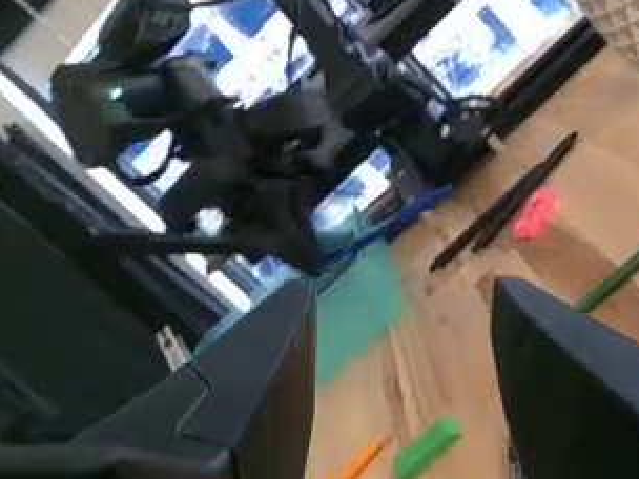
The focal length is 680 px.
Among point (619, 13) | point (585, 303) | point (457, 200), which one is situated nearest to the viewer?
point (585, 303)

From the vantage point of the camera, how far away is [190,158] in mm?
533

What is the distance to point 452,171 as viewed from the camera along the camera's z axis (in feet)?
2.47

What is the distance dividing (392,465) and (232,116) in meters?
0.28

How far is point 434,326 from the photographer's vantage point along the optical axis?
562 mm

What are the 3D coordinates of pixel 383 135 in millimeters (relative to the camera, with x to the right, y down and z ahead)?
(70, -113, 733)

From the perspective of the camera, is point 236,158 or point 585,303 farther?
point 236,158

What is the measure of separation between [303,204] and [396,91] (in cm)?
22.5

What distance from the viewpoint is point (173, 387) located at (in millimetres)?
71

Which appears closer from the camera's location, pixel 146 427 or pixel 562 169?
pixel 146 427

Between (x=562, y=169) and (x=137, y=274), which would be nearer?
(x=562, y=169)

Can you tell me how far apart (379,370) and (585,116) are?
306mm

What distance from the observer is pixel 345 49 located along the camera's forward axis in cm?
69.0

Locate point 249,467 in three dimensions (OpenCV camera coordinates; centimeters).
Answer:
(-0.6, 2.0, 6.2)

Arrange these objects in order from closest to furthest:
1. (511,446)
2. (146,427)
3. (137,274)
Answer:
(146,427), (511,446), (137,274)

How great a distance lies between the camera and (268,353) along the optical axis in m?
0.08

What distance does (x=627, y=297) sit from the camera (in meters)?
0.40

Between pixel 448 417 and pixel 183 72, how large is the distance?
0.31m

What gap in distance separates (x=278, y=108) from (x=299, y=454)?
44.9cm

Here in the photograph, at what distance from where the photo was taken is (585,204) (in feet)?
1.68

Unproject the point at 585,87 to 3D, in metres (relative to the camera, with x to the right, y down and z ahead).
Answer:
(0.273, -0.157, 0.683)

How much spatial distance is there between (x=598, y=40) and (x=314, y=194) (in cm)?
41.0

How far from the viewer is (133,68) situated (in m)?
0.50
